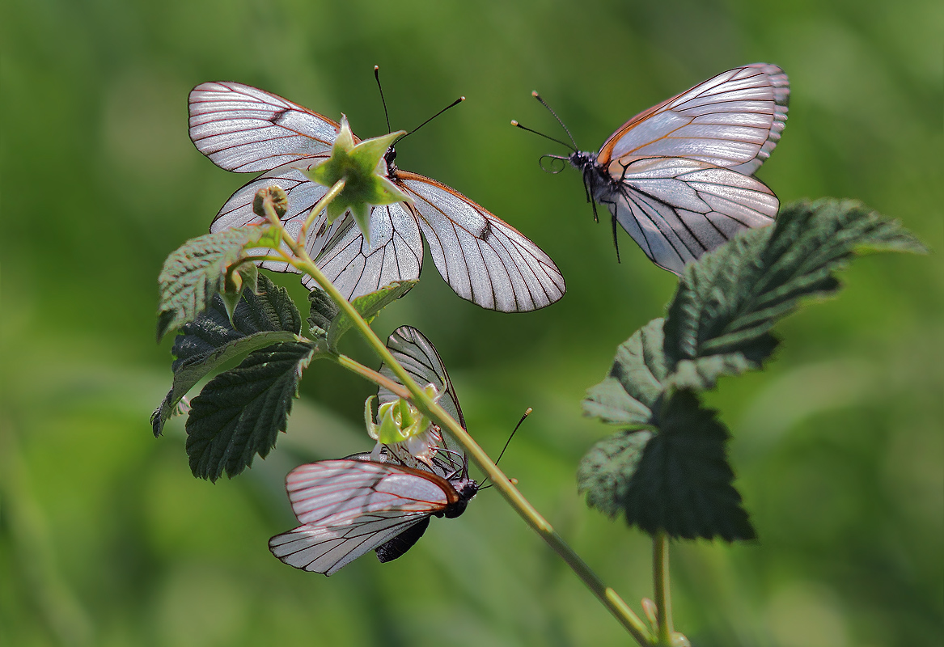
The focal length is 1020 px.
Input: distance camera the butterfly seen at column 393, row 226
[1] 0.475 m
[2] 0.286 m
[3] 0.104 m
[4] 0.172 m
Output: 4
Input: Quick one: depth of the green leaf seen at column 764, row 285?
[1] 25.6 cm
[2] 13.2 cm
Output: 2
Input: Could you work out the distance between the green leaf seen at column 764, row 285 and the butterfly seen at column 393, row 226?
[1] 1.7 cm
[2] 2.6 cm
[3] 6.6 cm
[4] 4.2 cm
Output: 3
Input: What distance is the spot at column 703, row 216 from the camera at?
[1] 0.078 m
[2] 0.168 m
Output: 2
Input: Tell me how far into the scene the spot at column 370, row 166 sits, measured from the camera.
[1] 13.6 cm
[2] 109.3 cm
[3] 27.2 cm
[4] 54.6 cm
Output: 1
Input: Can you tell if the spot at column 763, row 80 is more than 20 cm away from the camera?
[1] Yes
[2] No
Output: 2
